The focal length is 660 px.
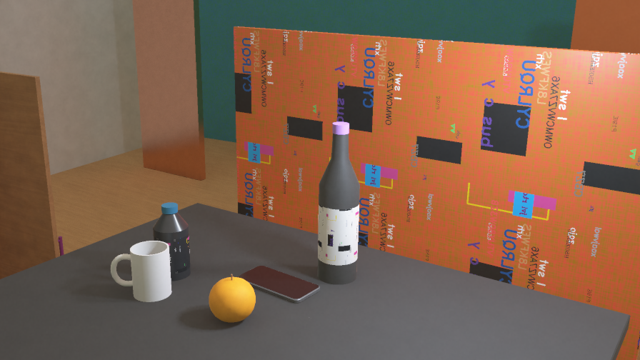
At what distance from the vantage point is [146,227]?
149.9cm

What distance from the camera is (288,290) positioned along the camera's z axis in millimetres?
1192

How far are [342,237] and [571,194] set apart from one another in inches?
18.89

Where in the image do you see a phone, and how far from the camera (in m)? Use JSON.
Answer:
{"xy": [280, 283], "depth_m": 1.217}

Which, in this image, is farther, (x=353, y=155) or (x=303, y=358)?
(x=353, y=155)

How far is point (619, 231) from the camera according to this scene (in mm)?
1281

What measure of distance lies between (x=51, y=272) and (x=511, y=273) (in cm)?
94.9

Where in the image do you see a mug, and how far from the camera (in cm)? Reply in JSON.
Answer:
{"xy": [147, 271], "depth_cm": 114.2}

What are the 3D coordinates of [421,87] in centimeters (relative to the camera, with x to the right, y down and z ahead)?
(22.1, -20.2, 143.7)

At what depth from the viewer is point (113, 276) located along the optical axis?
1.167m

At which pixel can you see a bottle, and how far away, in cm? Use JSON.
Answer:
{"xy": [175, 238], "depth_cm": 121.7}

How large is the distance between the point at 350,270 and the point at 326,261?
49 mm

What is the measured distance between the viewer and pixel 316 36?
155.3 cm

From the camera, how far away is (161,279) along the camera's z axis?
1.157m

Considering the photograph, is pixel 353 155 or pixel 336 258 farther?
pixel 353 155

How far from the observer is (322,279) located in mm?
1246

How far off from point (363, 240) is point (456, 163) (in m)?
0.323

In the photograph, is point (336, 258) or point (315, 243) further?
point (315, 243)

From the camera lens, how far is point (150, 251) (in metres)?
1.199

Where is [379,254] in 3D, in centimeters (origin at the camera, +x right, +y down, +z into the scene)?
(12.5, 15.6, 137.2)
